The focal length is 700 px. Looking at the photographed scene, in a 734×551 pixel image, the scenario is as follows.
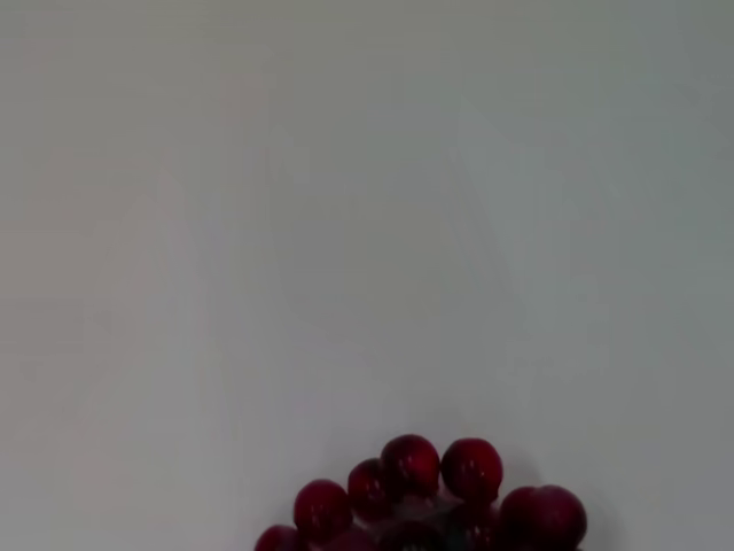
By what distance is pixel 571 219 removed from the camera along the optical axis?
298 millimetres

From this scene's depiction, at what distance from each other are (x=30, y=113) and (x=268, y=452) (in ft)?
0.774

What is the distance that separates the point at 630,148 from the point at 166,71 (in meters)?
0.237

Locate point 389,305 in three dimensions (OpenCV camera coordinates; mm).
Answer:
(12, 11, 286)

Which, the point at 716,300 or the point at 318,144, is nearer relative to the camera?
the point at 716,300

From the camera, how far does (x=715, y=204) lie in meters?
0.294

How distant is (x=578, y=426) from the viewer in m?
0.253

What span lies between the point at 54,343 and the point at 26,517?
71 mm

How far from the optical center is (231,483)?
10.09 inches

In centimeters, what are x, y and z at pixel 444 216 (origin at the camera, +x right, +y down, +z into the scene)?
(3.7, -2.7, 30.6)

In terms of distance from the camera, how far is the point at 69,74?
1.260 ft

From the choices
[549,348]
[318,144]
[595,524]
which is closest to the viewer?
[595,524]

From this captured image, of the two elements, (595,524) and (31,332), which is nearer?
(595,524)

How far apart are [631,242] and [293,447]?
0.159 metres

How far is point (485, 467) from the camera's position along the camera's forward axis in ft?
0.741

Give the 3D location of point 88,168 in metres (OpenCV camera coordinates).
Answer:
(-0.133, -0.054, 0.347)

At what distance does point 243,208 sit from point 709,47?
0.236m

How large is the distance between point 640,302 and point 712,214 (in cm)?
5.4

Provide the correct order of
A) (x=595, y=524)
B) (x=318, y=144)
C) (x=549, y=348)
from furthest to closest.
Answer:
1. (x=318, y=144)
2. (x=549, y=348)
3. (x=595, y=524)

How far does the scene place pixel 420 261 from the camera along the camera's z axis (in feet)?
0.970

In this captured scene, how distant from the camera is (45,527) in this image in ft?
0.839

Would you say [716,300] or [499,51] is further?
[499,51]

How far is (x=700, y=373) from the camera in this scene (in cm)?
25.8
